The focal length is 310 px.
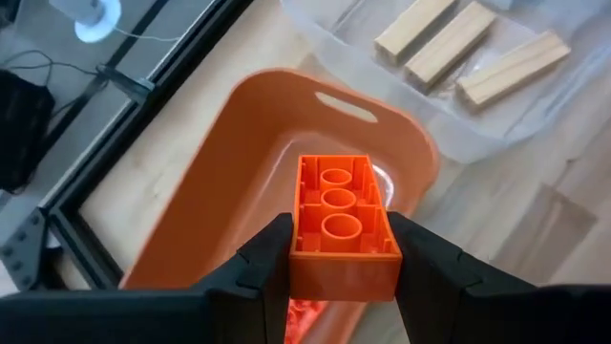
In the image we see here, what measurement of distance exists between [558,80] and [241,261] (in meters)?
0.28

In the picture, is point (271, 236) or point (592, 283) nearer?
point (271, 236)

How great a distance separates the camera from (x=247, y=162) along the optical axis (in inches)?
10.12

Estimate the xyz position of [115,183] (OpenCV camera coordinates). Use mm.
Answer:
(-202, 10, 322)

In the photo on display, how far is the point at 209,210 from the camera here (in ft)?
0.80

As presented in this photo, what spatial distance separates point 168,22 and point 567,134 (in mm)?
391

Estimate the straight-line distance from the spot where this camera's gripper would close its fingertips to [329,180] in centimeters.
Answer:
2.5

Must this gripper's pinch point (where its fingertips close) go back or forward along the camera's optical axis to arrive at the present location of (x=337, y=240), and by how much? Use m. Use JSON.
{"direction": "back", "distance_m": 0.018}

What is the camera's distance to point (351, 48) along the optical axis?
0.29 metres

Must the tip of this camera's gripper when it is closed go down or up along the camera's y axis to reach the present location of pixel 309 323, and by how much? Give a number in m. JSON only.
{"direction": "down", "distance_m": 0.081}

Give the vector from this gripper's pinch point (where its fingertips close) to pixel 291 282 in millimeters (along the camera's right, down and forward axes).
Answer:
(-15, 11, -23)

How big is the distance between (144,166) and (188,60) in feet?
0.39

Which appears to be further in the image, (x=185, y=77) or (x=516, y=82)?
(x=185, y=77)

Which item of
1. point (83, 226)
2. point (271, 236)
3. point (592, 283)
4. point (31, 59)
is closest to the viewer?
point (271, 236)

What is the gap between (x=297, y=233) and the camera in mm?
93

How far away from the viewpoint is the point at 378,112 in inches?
7.50

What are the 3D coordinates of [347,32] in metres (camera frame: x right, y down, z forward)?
(0.038, -0.134, 0.292)

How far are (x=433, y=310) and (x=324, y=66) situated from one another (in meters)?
0.26

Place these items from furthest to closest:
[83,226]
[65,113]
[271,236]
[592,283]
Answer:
[65,113] > [83,226] > [592,283] > [271,236]

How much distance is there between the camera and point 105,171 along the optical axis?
1.056ft

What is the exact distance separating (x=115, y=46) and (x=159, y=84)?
5.592 ft

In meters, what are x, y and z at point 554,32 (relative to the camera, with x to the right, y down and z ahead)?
(0.196, -0.113, 0.244)

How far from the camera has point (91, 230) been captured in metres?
0.32

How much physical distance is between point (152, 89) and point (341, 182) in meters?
0.27

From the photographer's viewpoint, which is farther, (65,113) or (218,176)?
(65,113)

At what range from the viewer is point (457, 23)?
245mm

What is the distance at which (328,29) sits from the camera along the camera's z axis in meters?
0.30
